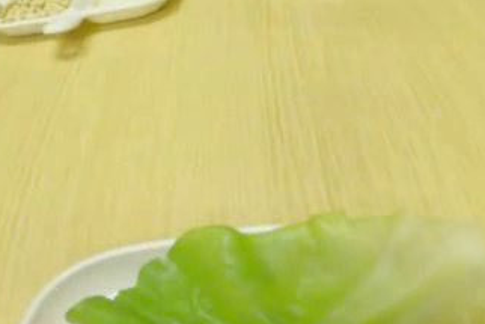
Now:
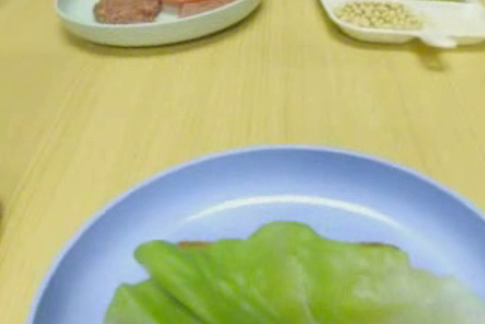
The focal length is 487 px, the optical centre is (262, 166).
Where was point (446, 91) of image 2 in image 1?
[56, 83]
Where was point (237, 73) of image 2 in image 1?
out of view
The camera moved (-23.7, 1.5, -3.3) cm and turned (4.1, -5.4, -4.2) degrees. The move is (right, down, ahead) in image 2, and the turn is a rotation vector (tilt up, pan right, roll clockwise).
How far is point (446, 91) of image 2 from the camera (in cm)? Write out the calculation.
Same point in image 1: (56, 83)
Lens distortion: too large to triangulate
Depth by eye ~ 33.7 cm
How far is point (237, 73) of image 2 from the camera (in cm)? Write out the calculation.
Same point in image 1: out of view, so can't triangulate
Depth by eye ~ 35.4 cm
